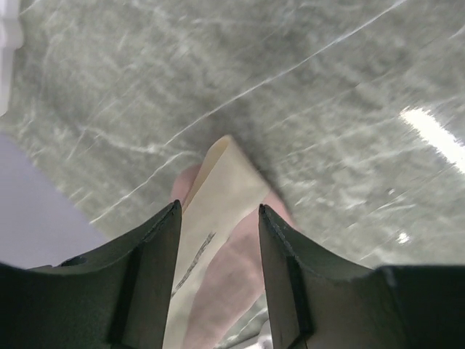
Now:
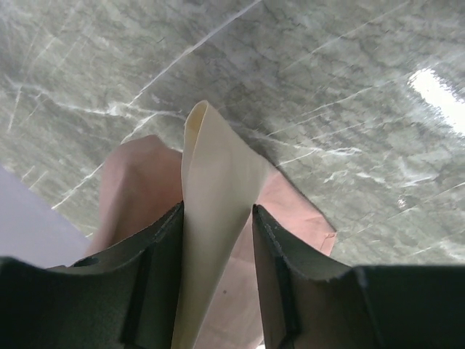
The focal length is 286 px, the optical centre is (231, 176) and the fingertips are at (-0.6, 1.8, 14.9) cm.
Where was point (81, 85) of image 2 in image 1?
[131, 131]
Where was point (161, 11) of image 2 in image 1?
[191, 90]
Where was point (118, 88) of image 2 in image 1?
[156, 134]
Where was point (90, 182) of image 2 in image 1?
[125, 201]
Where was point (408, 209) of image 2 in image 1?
[351, 224]
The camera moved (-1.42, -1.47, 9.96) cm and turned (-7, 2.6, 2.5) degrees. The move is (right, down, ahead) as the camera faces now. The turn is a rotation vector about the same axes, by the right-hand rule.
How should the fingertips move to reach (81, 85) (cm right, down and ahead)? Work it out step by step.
Match in image 1: (131, 131)
Lens distortion: small
Corrected for the turn = (131, 131) rotated by (7, -2.6, -2.5) degrees = (111, 98)
Parallax in x = 111 - 81 = 30 px
Pixels from centre = 111 - 231 = -120 px
Depth = (focal length × move right - pixels from centre × move ahead) / parallax = (286 × (-1.42) - (-120) × 9.96) / 30 = (-406.12 - (-1195.2)) / 30 = 789.08 / 30 = 26.3 cm
Right of the camera ≈ -14.0 cm
Down from the camera ≈ -8.4 cm
Offset = (right, down, depth) - fingertips = (-14.0, -8.4, 26.3) - (-0.6, 1.8, 14.9) = (-13.4, -10.2, 11.4) cm
Would closing now pinch that exact spot? no
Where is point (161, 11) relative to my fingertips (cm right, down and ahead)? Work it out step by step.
Match in image 1: (191, 90)
Lens distortion: small
Corrected for the turn = (191, 90) rotated by (7, -2.6, -2.5) degrees = (171, 52)
Parallax in y = 52 - 11 = 41 px
Pixels from centre = 52 - 176 = -124 px
Depth = (focal length × move down - pixels from centre × move ahead) / parallax = (286 × (-1.47) - (-124) × 9.96) / 41 = (-420.42 - (-1235.04)) / 41 = 814.62 / 41 = 19.9 cm
Right of the camera ≈ -5.0 cm
Down from the camera ≈ -11.6 cm
Offset = (right, down, depth) - fingertips = (-5.0, -11.6, 19.9) - (-0.6, 1.8, 14.9) = (-4.4, -13.4, 5.0) cm
Would closing now pinch that exact spot? no
